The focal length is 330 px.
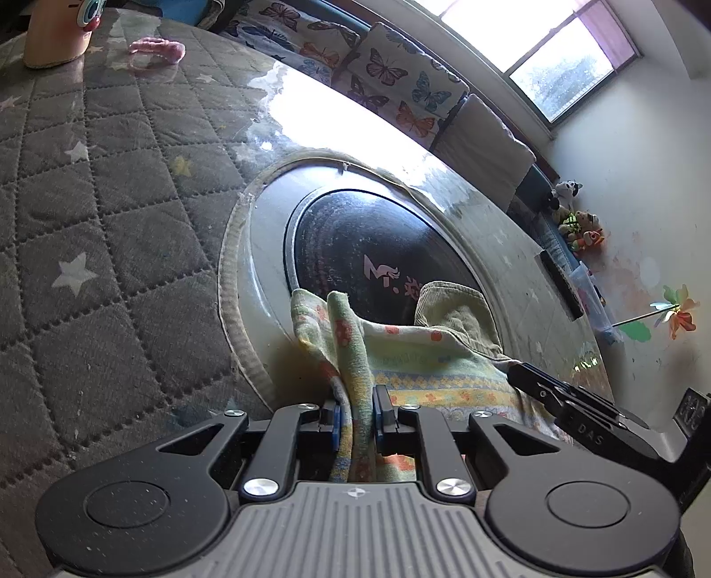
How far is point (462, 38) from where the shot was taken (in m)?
1.72

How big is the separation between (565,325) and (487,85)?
237.2 centimetres

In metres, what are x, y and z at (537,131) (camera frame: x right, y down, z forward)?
(1.538, -1.552, 2.211)

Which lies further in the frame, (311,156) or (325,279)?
(311,156)

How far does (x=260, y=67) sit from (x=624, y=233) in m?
2.15

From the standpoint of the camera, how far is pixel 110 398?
0.10m

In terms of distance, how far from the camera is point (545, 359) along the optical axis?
374mm

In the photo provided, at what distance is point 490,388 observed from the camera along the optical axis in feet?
0.74

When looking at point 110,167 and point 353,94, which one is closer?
point 110,167

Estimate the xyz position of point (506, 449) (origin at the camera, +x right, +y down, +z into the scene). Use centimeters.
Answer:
(3.7, 3.4, 7.2)

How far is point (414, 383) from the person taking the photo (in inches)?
7.76

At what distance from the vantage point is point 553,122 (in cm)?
217.5

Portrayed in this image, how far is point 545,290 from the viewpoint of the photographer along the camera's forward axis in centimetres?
52.0

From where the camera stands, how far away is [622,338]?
4.435 ft

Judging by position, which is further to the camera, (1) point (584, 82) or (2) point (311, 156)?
(1) point (584, 82)

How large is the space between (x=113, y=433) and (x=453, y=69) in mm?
2472

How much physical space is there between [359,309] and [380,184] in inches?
6.87

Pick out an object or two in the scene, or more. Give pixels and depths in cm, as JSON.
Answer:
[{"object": "grey quilted star cover", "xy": [111, 187], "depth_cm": 14.5}, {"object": "round black hob", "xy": [378, 249], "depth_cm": 27.1}, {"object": "small patterned garment", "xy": [427, 356], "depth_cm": 21.1}]
